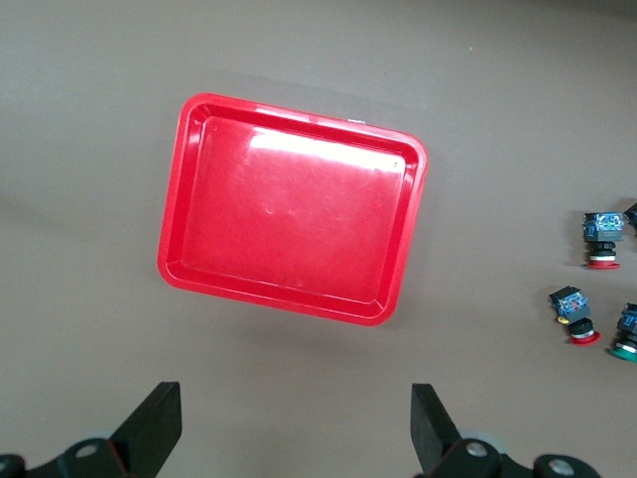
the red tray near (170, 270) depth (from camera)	53 centimetres
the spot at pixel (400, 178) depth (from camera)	54 centimetres
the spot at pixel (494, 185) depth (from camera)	54 centimetres
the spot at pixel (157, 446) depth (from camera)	13 centimetres
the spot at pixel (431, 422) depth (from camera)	12 centimetres
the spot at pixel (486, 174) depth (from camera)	54 centimetres
